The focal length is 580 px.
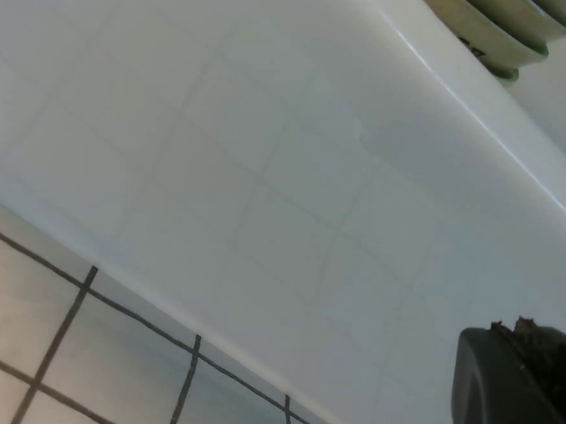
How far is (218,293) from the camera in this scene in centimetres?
20.3

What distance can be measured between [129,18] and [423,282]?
102 mm

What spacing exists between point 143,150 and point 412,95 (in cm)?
7.7

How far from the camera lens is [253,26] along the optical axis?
120 mm

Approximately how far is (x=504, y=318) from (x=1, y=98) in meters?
0.153

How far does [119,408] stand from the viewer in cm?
19.7

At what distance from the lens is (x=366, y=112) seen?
0.125 m

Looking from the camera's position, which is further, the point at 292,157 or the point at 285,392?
the point at 285,392

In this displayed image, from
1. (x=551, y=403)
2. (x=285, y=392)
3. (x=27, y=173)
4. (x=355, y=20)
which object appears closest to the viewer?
(x=551, y=403)

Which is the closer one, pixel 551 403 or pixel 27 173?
pixel 551 403

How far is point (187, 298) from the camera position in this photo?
210mm

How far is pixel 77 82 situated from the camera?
0.150 meters

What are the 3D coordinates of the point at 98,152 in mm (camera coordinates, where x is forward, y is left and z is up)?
(167, 52, 17)

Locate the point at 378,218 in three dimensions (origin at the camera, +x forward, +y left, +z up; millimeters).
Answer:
(150, -25, -2)

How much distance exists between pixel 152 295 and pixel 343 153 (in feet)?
0.355

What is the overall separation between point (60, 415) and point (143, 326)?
0.047m

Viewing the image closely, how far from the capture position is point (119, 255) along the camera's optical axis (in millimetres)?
201

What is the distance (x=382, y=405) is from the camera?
0.231 m

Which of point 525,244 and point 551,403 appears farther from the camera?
point 525,244

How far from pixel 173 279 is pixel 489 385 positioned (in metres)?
0.131

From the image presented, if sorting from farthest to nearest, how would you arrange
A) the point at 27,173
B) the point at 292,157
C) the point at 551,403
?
the point at 27,173, the point at 292,157, the point at 551,403

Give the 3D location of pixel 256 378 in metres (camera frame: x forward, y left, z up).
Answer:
(0.242, 0.011, -0.070)

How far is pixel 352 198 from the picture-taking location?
5.80 inches
